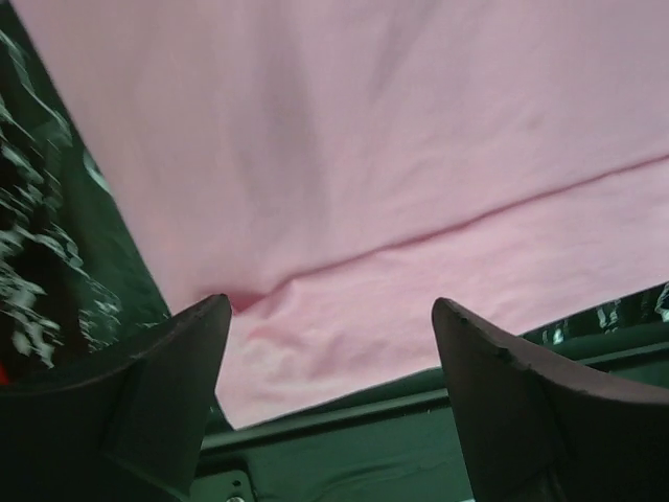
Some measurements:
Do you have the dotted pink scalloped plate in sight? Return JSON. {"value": false}
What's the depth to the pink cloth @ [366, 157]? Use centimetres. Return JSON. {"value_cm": 25.3}
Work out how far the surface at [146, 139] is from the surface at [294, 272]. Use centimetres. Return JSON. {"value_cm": 11.9}
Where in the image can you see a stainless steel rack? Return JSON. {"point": null}
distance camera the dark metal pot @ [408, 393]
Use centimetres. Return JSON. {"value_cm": null}
